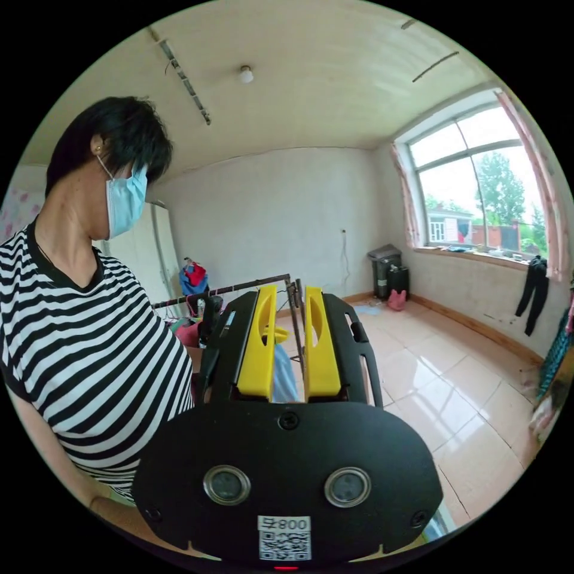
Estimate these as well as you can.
lens-to-point at (186, 226) distance - 2.24 meters
closest between the point at (263, 366) and the point at (205, 246) - The point at (263, 366)
the point at (244, 382) observed depth - 0.06 meters
camera range to the point at (235, 206) - 2.24 meters
range to the point at (210, 238) - 2.32 meters
